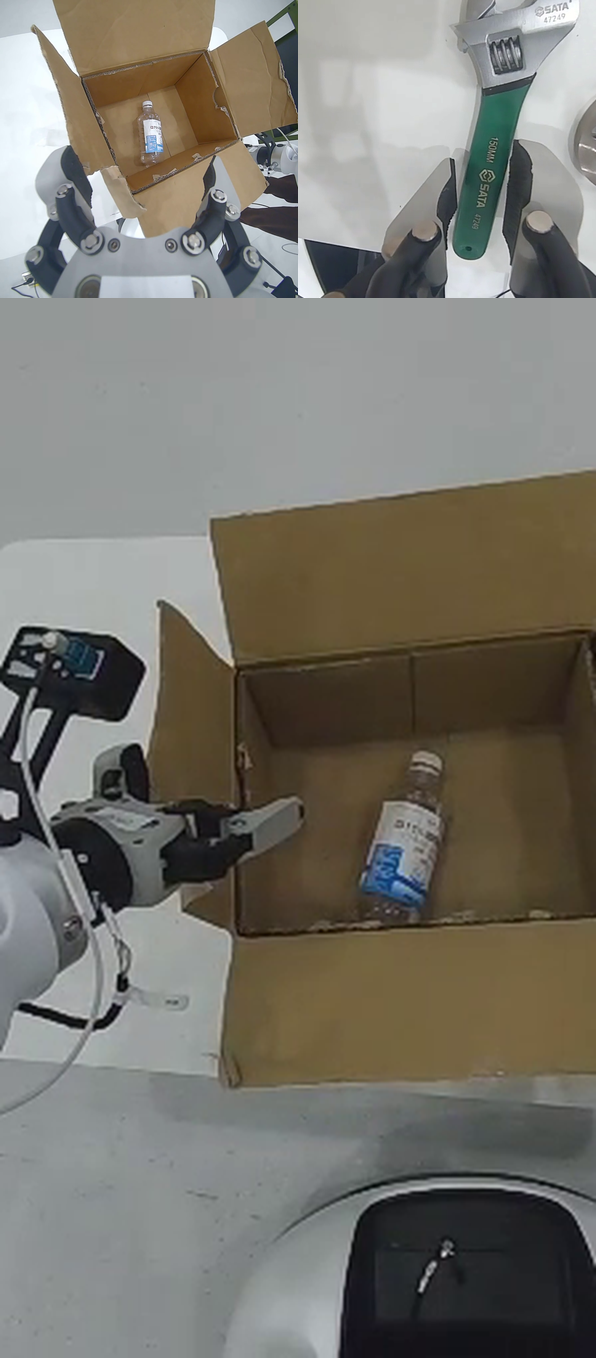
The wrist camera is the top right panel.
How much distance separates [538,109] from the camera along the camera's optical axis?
4.59 inches

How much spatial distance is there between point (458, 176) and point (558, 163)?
0.051 m

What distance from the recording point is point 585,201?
13.4 cm

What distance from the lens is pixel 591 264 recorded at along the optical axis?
0.154m

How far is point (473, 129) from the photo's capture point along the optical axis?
0.419 ft

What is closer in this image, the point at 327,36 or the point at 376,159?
the point at 327,36

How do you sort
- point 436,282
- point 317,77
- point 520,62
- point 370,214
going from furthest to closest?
point 370,214
point 317,77
point 520,62
point 436,282

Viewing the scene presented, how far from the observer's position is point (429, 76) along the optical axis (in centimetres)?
12.1

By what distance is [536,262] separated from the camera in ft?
0.248

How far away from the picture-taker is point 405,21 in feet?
0.369

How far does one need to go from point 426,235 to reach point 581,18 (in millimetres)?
97

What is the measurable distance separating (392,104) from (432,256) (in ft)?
0.247

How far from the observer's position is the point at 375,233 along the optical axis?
175mm

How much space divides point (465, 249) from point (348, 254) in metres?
0.631

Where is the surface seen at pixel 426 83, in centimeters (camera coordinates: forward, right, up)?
(12.2, -1.0, 2.9)

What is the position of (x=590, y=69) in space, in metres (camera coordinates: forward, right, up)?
(0.104, 0.058, 0.033)

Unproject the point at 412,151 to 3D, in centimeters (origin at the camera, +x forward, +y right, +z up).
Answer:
(14.0, -1.8, -0.2)

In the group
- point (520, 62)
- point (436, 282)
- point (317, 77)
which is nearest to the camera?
point (436, 282)

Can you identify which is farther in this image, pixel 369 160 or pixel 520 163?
pixel 369 160

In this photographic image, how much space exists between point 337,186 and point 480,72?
4.16 inches

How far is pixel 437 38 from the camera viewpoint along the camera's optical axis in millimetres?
113

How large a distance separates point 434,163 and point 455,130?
0.89 inches
